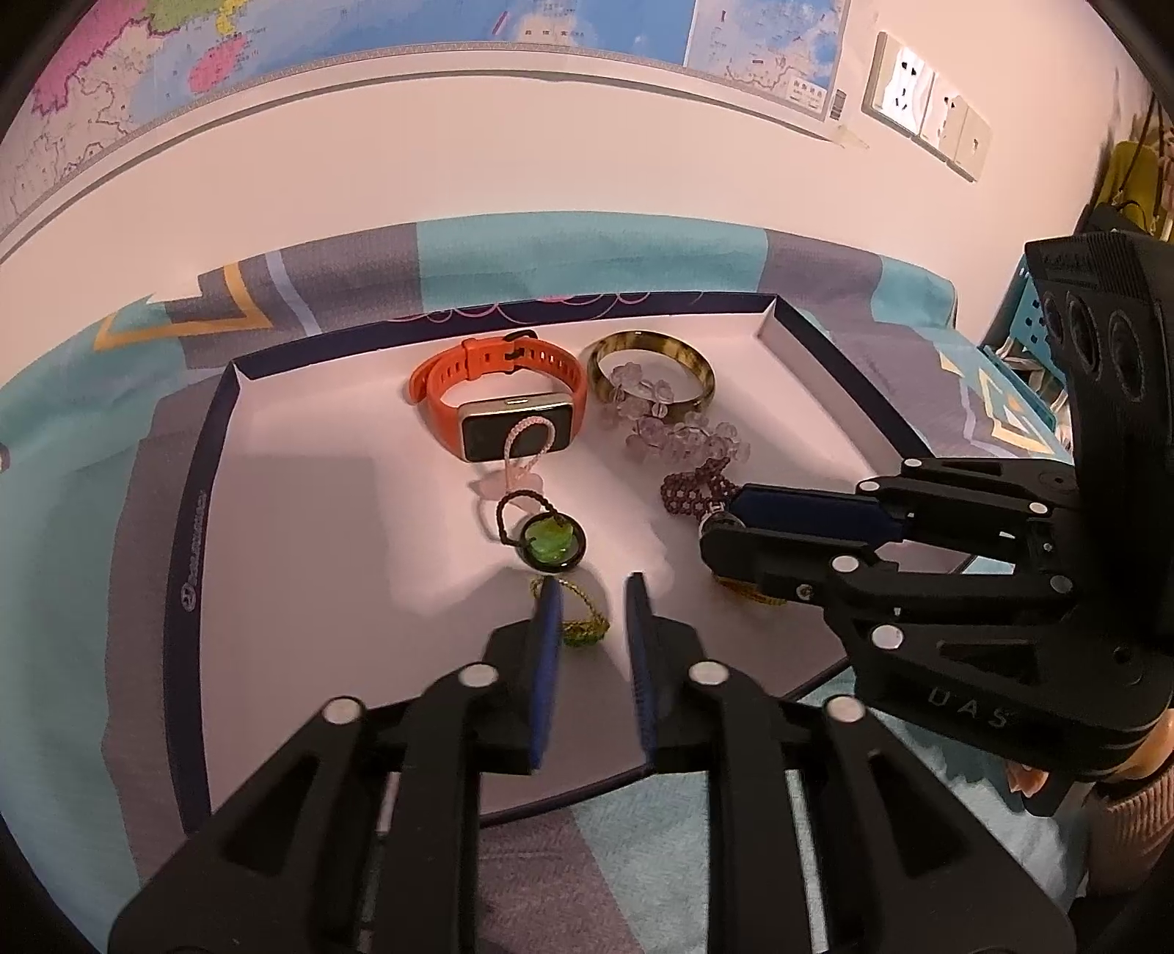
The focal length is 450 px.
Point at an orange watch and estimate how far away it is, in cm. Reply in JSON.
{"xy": [475, 428], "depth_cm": 15.4}
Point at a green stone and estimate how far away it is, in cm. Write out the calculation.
Pixel: (552, 544)
Edges: (544, 516), (557, 565)
Apparent size = sqrt((557 - 544)**2 + (565 - 516)**2) = 51 px
Actual size ~ 1.7 cm
Depth = focal length * actual size / apparent size = 450 * 1.7 / 51 = 15.0 cm
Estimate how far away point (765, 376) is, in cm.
23.3
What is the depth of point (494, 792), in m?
0.097
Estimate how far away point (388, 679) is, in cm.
11.2
